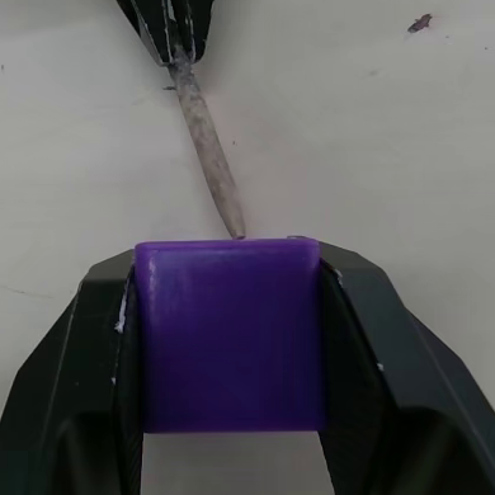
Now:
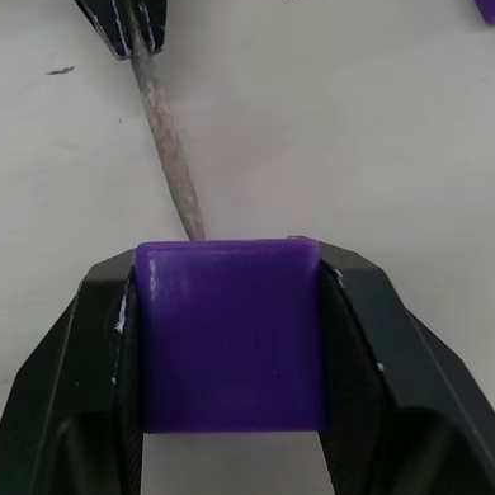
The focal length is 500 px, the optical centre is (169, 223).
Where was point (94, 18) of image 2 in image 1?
moved
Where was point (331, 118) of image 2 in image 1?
[454, 160]
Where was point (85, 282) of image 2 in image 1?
on the gripper
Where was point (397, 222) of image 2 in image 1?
out of view
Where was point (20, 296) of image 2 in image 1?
hidden
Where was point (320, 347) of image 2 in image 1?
on the gripper
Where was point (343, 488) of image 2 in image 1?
on the gripper
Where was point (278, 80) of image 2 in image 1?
[400, 116]
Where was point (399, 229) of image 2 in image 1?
out of view
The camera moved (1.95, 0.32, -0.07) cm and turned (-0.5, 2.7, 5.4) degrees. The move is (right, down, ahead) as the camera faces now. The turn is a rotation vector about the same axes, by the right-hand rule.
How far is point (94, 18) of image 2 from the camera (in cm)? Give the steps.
Match in image 1: it moved, so can't triangulate
Estimated depth ≈ 10.3 cm
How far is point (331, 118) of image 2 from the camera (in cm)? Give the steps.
Match in image 1: (454, 160)
Lens distortion: small
Corrected for the turn = (454, 160) rotated by (0.5, -2.7, -5.4) degrees = (417, 132)
Parallax in x = 417 − 331 = 86 px
Pixels from centre = 417 − 169 = 248 px
Depth = (focal length × move right − pixels from centre × move ahead) / parallax = (500 × 1.95 − 248 × (-0.07)) / 86 = (975 − (-17.36)) / 86 = 992.36 / 86 = 11.5 cm
